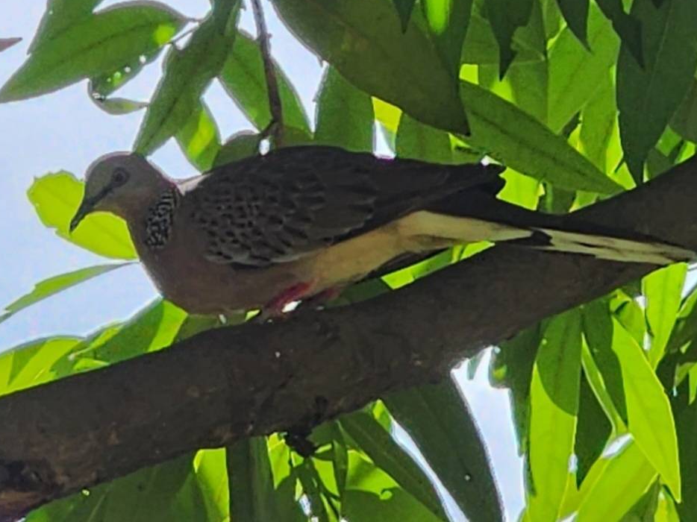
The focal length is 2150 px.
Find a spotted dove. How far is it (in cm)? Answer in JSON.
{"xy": [322, 223], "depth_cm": 106.6}
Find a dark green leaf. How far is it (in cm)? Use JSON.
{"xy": [656, 74], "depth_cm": 87.8}
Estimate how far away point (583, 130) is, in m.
1.01
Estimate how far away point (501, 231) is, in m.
0.96
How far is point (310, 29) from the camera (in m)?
0.88
